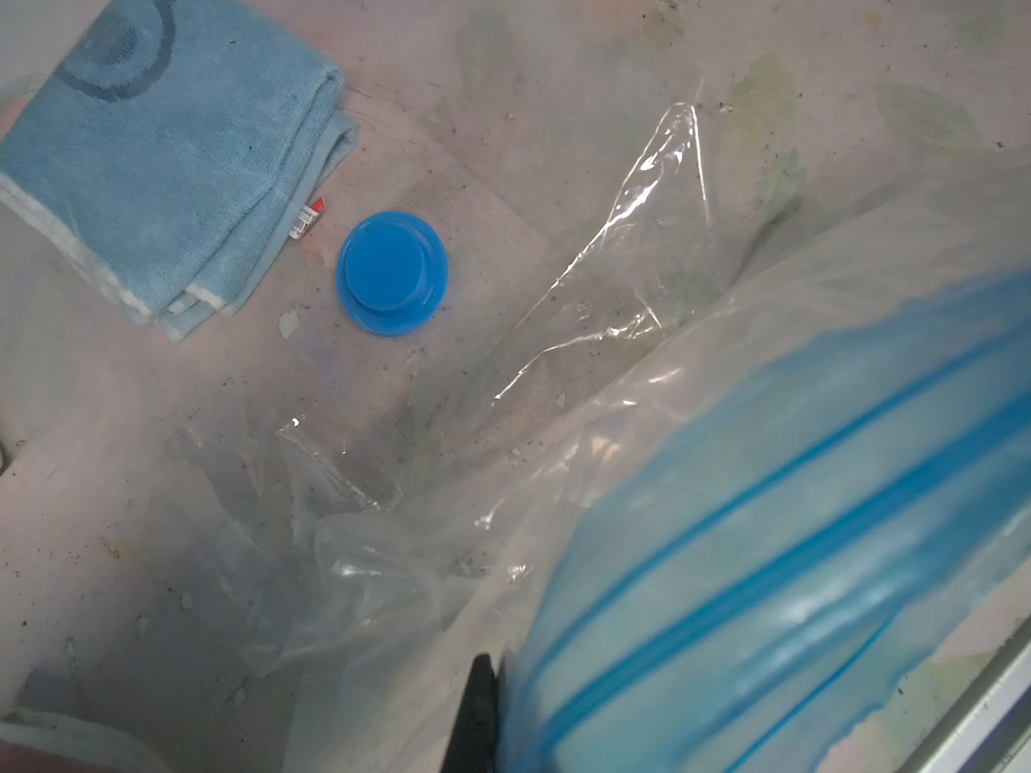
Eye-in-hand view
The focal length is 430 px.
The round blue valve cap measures 1.9 inches across.
